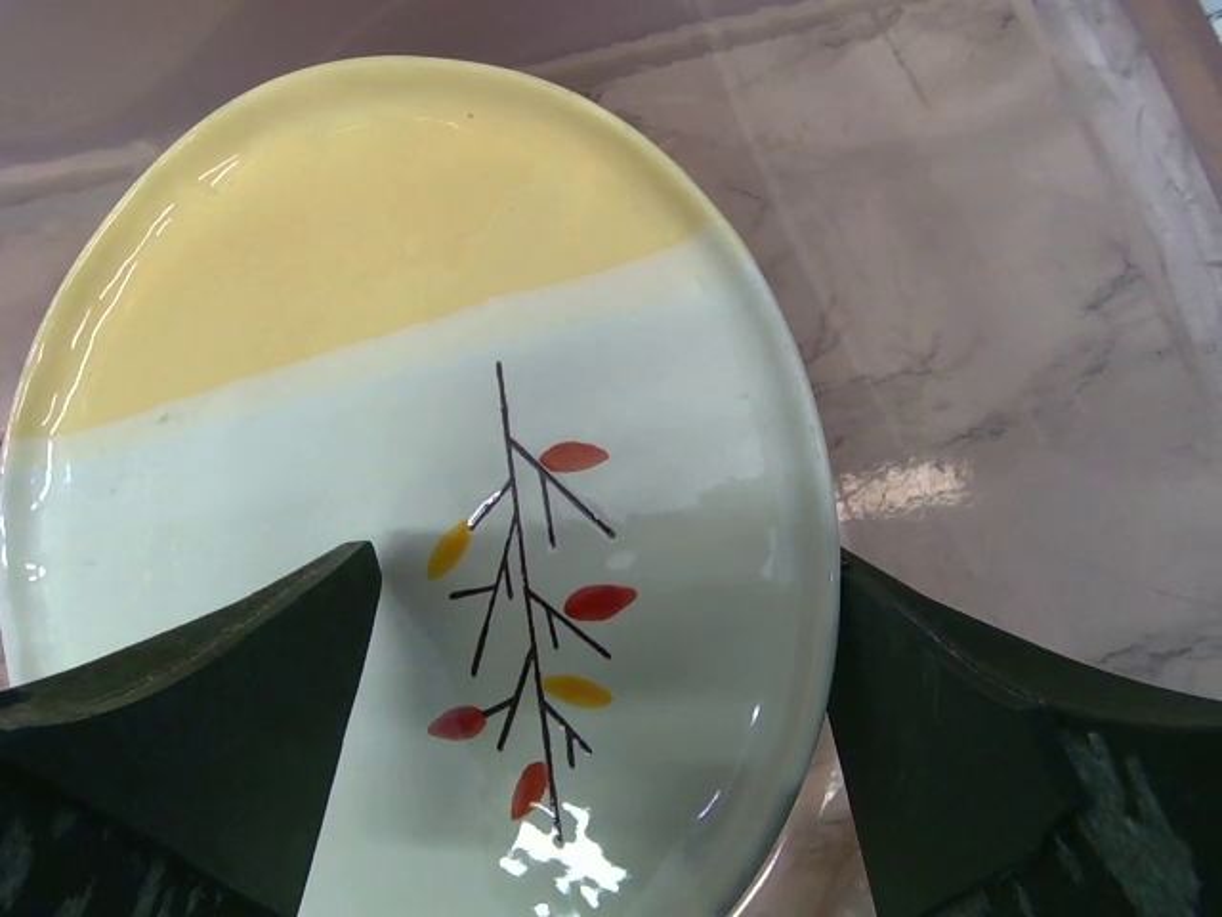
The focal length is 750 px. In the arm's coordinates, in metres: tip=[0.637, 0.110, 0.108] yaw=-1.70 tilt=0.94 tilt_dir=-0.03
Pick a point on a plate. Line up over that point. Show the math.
Plate: at (413, 306)
Going straight down, the gripper lands at: (591, 559)
Error right in the picture: about -0.043 m
Error up in the picture: about 0.059 m
Picture right, in the arm's axes = (cos(yaw), sin(yaw)) = (cos(-1.70), sin(-1.70)) = (-0.129, -0.992)
Picture up, in the arm's axes = (-sin(yaw), cos(yaw)) = (0.992, -0.129)
Move = error right * picture right + error up * picture up = -0.043 * (-0.129, -0.992) + 0.059 * (0.992, -0.129) = (0.064, 0.035) m
Target = tip + move = (0.637, 0.110) + (0.064, 0.035) = (0.701, 0.145) m
Length of the move = sqrt(0.064^2 + 0.035^2) = 0.073 m
Lined up before moving (within 0.02 m)? 0.073 >= 0.02, so no
